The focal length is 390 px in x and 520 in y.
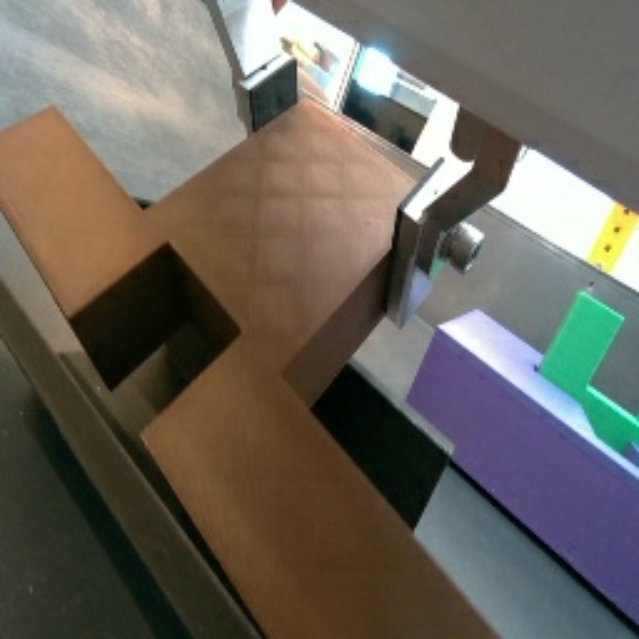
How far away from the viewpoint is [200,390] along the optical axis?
88 mm

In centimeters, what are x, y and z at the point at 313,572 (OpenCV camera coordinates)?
(0.0, 3.5, 7.1)

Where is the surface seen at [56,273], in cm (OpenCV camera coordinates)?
(-6.7, -0.9, 10.1)

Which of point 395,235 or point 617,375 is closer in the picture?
point 395,235

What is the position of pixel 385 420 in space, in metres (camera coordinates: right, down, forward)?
(0.024, 0.025, 0.128)

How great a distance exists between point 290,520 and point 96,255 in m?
0.074

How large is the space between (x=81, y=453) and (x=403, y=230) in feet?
0.272

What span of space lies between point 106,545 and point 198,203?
0.076 meters

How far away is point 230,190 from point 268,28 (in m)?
0.048

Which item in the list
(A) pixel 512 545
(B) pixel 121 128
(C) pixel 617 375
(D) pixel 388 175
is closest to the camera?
(D) pixel 388 175

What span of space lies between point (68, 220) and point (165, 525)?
7.6 cm

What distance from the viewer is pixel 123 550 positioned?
4.14 inches

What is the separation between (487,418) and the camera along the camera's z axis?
228 millimetres

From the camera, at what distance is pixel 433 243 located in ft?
0.340

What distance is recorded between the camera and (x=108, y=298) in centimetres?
10.1

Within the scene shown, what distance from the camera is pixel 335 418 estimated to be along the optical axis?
0.138m

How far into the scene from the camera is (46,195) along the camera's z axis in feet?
0.371

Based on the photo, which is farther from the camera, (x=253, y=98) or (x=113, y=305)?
(x=253, y=98)

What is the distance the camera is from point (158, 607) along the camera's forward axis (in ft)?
0.323

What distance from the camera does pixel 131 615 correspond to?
3.72 inches

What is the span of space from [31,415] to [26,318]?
0.045 m

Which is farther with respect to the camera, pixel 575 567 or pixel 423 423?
pixel 575 567

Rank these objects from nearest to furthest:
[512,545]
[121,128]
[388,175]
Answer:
[388,175]
[512,545]
[121,128]
